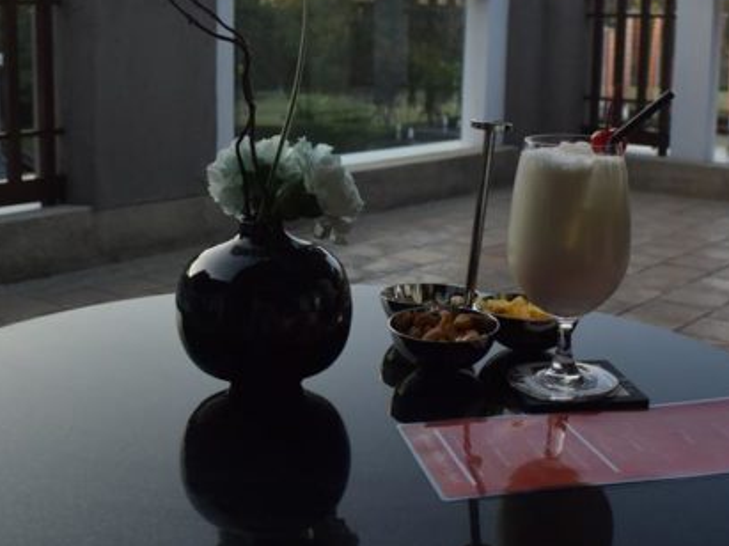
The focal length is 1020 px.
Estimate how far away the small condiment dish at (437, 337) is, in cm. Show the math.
Edges: (388, 328), (498, 328)
Real size ≈ 8.6 cm
Apparent size = 498 − 388 = 110 px
Depth = focal length × real size / apparent size = 1020 × 8.6 / 110 = 79.7 cm
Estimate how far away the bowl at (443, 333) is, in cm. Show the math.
Edges: (388, 330), (498, 330)
Real size ≈ 8.5 cm
Apparent size = 498 − 388 = 110 px
Depth = focal length × real size / apparent size = 1020 × 8.5 / 110 = 78.8 cm
